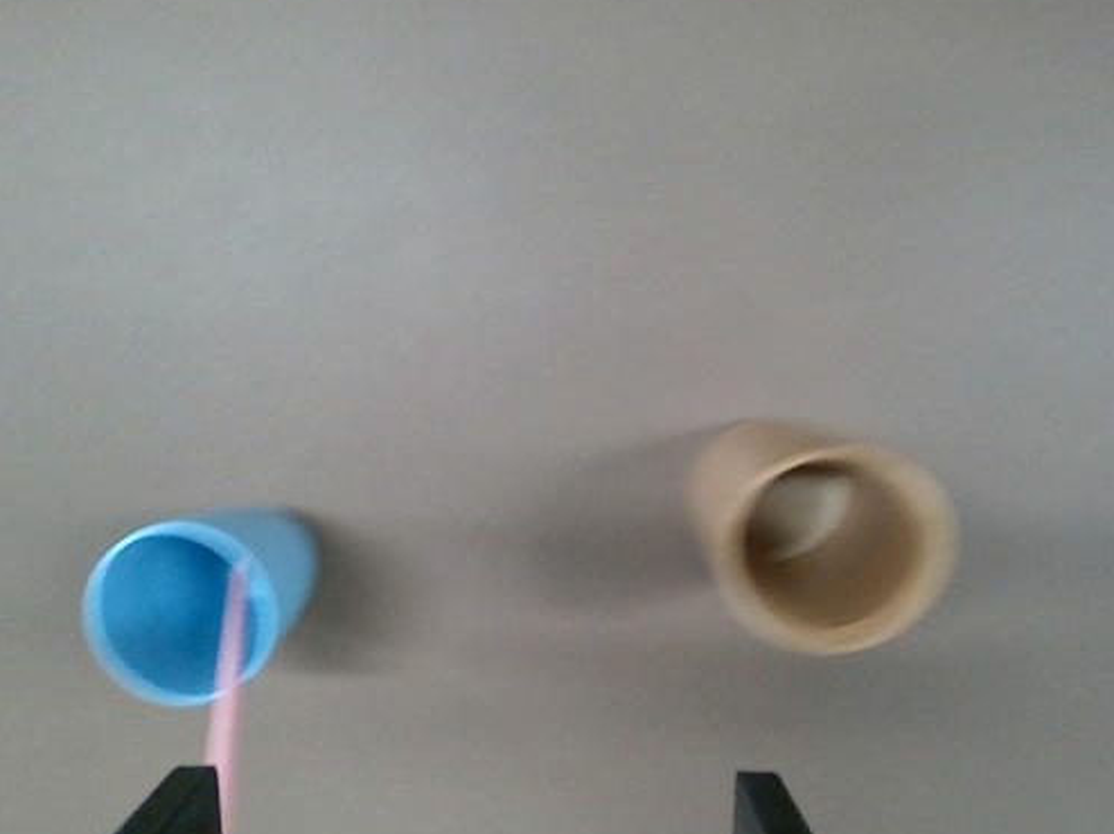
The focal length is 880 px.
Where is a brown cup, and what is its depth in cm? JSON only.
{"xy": [826, 533], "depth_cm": 44.4}
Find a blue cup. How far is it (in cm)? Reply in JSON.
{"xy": [156, 593], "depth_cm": 42.0}
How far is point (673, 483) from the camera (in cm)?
45.1
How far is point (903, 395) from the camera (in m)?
0.438
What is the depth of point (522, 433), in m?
0.450
